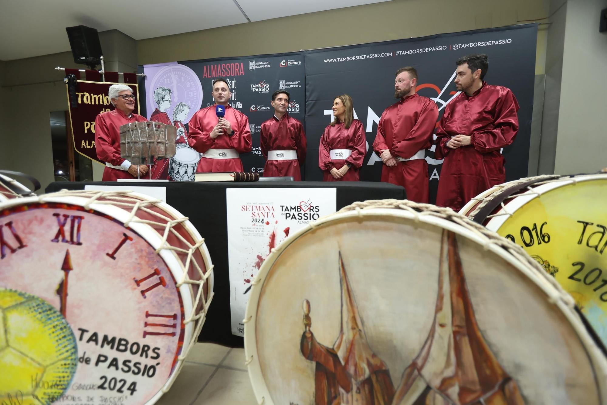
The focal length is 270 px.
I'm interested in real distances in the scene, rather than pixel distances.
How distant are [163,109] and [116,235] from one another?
355 cm

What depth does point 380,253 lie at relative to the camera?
0.52m

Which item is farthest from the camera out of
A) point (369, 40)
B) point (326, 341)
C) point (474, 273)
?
point (369, 40)

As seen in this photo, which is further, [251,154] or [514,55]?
[251,154]

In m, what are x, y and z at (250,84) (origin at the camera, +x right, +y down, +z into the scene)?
(-0.66, -1.46, 3.33)

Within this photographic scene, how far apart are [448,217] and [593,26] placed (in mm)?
3628

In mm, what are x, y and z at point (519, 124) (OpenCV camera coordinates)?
(2002, -725, 2473)

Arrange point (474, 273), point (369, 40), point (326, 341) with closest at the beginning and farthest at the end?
1. point (474, 273)
2. point (326, 341)
3. point (369, 40)

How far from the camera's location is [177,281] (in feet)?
2.00

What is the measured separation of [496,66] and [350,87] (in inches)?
54.2

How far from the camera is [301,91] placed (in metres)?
3.17

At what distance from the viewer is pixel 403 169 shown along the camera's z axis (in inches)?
86.7

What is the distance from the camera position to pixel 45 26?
12.0 ft

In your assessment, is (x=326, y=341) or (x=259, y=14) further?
(x=259, y=14)

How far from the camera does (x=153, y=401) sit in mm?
612

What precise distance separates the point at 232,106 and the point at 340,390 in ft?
11.2

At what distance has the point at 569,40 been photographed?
257cm

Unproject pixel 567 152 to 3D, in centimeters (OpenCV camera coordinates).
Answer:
(263, -50, 266)

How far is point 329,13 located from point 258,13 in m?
0.91

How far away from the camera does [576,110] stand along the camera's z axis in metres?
2.62

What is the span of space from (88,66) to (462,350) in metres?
5.28

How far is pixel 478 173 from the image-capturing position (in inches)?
76.5

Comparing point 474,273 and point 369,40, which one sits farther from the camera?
point 369,40
